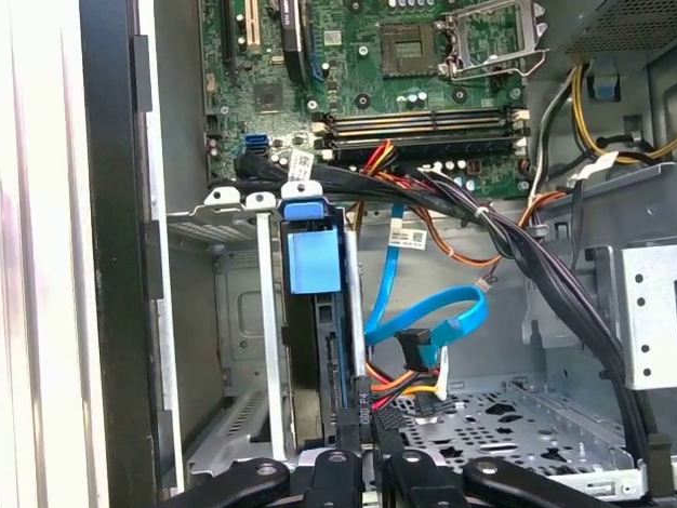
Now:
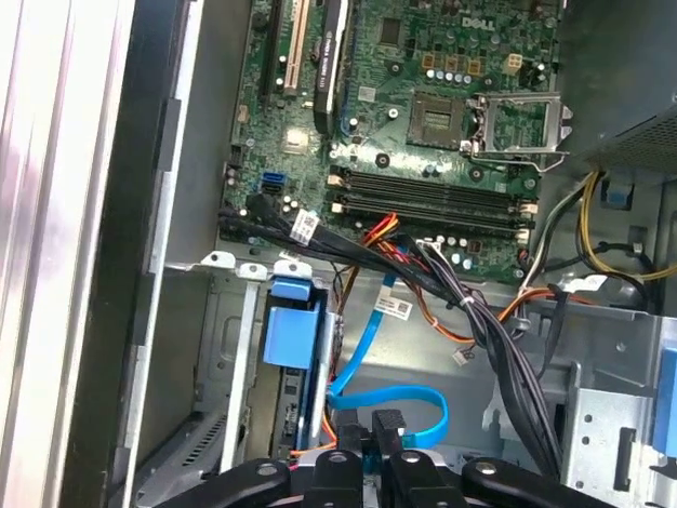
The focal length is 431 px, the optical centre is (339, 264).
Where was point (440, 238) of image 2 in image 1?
[438, 164]
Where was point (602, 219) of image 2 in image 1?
[595, 117]
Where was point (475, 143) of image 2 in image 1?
[452, 64]
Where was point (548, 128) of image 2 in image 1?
[522, 32]
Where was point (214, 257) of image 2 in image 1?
[217, 195]
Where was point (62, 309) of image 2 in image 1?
[68, 324]
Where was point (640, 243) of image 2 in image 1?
[638, 131]
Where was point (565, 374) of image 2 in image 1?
[591, 277]
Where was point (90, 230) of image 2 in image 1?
[80, 237]
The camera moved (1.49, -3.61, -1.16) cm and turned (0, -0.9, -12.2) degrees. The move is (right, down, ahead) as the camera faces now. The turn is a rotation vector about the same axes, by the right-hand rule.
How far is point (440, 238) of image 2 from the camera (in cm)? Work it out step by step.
Match in image 1: (438, 164)
Lens distortion: small
With the camera's turn undone = (438, 164) rotated by (0, 0.9, 12.2) degrees = (464, 188)
Shift in y = 188 - 238 = -50 px
Pixels from centre = 188 - 264 = -76 px
Depth = (focal length * move down - pixels from centre * move ahead) / shift = (431 * (-3.61) - (-76) * (-1.16)) / (-50) = (-1555.91 - 88.16) / (-50) = -1644.07 / (-50) = 32.9 cm
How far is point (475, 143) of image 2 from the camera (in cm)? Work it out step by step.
Match in image 1: (452, 64)
Lens distortion: small
With the camera's turn undone = (452, 64) rotated by (0, 0.9, 12.2) degrees = (499, 92)
Shift in y = 92 - 143 = -51 px
Pixels from centre = 92 - 264 = -172 px
Depth = (focal length * move down - pixels from centre * move ahead) / shift = (431 * (-3.61) - (-172) * (-1.16)) / (-51) = (-1555.91 - 199.52) / (-51) = -1755.43 / (-51) = 34.4 cm
